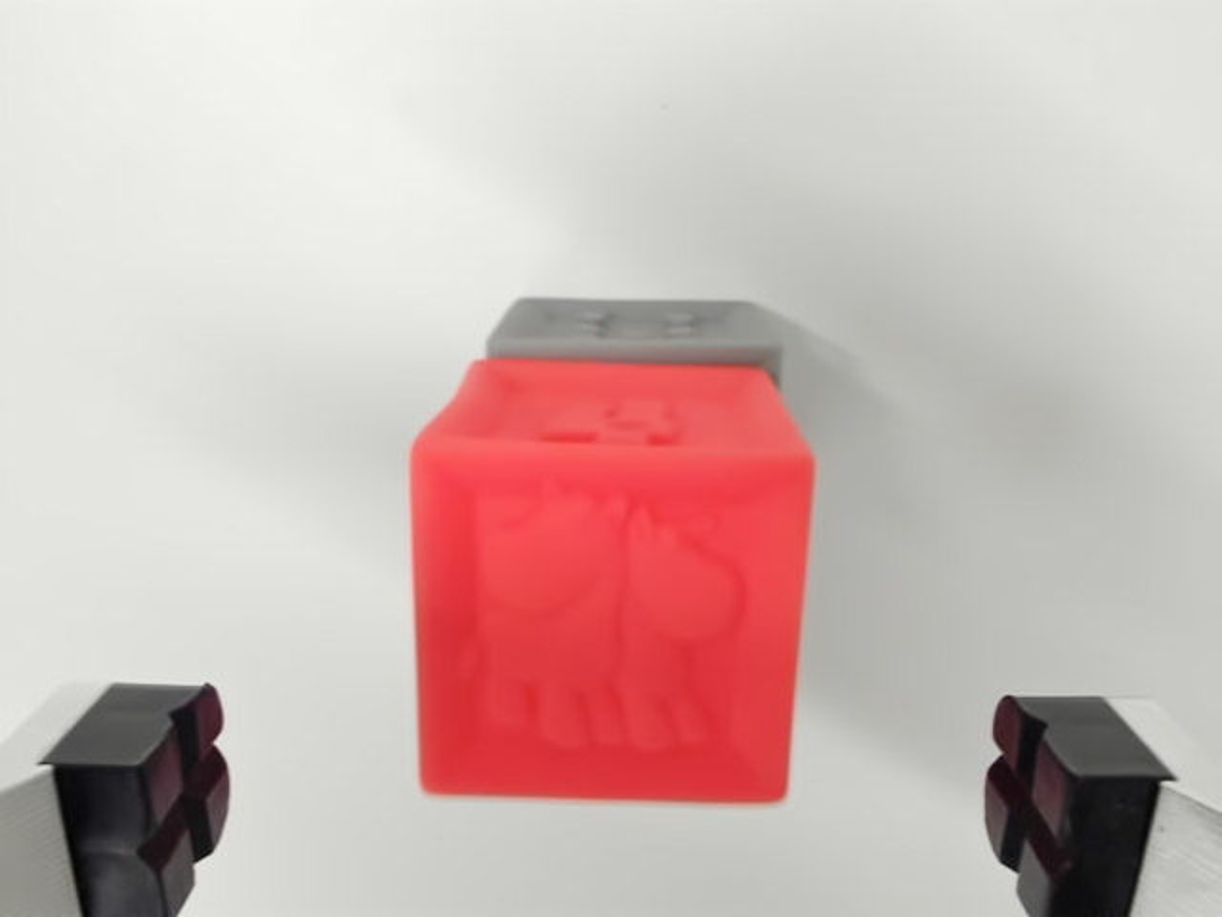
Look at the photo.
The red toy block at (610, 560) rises 10.6 centimeters from the work surface.
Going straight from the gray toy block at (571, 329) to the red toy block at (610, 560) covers 7.1 centimeters.
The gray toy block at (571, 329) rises 5.1 centimeters from the work surface.
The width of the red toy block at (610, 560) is 5.4 centimeters.
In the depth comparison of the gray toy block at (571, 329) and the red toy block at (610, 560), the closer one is the red toy block.
